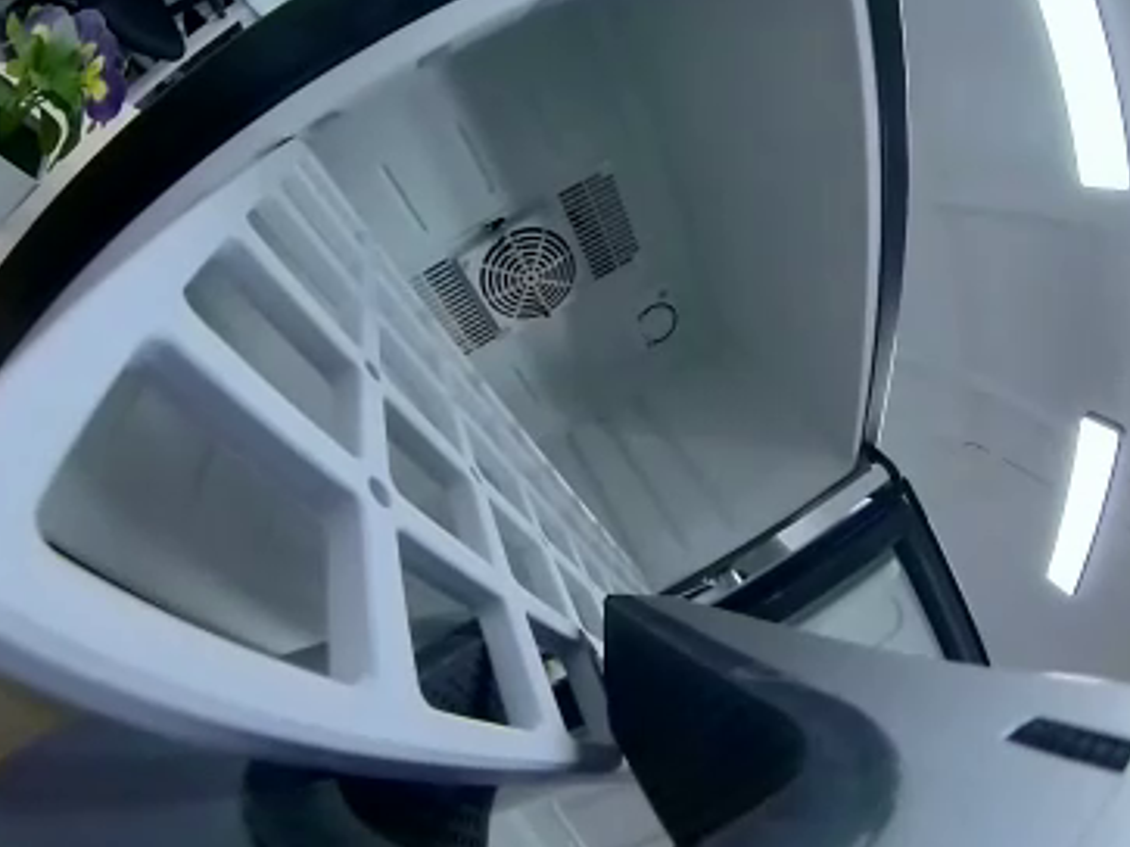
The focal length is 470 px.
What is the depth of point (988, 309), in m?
2.545
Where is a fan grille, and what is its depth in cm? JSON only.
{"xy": [518, 278], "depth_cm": 37.6}
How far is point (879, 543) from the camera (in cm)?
30.4
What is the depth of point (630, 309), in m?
0.441
